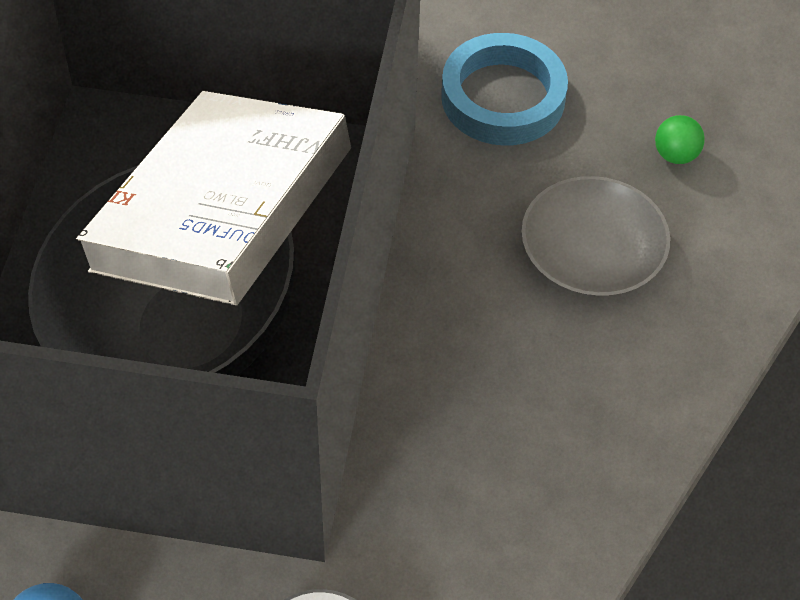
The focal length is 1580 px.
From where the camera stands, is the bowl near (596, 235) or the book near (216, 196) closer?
It's the book.
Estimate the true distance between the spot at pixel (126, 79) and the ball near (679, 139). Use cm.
The distance is about 46 cm.
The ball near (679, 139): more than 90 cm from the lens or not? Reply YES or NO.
YES
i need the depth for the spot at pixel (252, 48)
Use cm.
It's 126 cm away.
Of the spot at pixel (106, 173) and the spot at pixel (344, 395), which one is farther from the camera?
The spot at pixel (106, 173), by depth.
